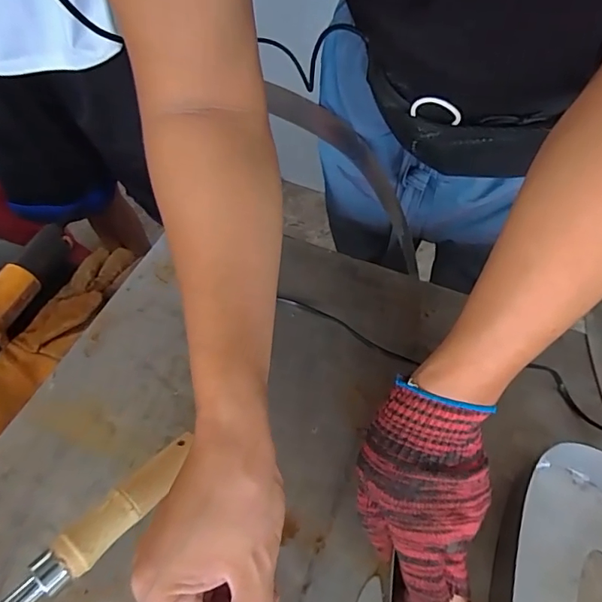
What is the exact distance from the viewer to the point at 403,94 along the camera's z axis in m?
0.45

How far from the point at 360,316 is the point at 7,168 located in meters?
0.72

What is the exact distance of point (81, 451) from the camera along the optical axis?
419mm

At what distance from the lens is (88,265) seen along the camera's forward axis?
28.69 inches

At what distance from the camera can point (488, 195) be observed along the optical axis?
55.1 cm

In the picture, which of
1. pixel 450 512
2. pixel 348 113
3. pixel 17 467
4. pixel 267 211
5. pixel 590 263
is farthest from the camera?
pixel 348 113

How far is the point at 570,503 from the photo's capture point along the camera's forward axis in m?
0.38

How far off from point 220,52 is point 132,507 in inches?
12.37

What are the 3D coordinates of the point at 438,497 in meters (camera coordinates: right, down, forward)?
(0.088, 0.126, 0.315)

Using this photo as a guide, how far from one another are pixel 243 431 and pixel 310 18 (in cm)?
52.0

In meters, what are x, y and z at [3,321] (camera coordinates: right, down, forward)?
(-0.407, 0.027, 0.657)

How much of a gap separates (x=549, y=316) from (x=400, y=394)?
0.11 metres

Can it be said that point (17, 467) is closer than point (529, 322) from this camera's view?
No

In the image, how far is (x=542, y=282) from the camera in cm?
28.5

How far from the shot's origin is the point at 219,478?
0.26 m

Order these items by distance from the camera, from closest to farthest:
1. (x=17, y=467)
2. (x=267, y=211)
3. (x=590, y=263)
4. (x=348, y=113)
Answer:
(x=590, y=263) → (x=267, y=211) → (x=17, y=467) → (x=348, y=113)

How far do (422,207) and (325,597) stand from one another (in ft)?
1.43

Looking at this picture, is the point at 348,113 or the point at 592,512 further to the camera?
the point at 348,113

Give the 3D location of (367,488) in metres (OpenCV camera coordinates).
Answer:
(0.045, 0.126, 0.331)

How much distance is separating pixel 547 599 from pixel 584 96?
12.99 inches

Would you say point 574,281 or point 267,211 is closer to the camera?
point 574,281

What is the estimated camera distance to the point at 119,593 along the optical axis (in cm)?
35.5

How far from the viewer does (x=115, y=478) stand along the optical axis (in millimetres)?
405
